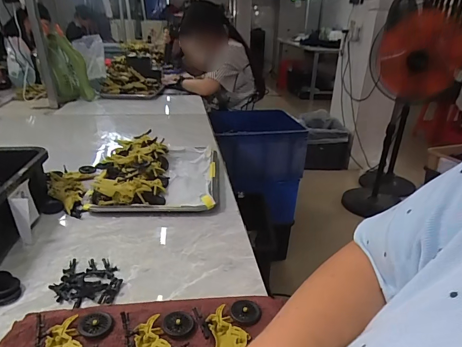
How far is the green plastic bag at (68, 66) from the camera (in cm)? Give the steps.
Endpoints: (54, 29), (77, 99)
Physical span ≈ 31.7 cm
Span in pixels = √((77 − 54)² + (99 − 29)²) = 74 px
Focal length ≈ 350 px
Depth = focal length × physical span ÷ span in pixels = 350 × 31.7 ÷ 74 = 149.9 cm
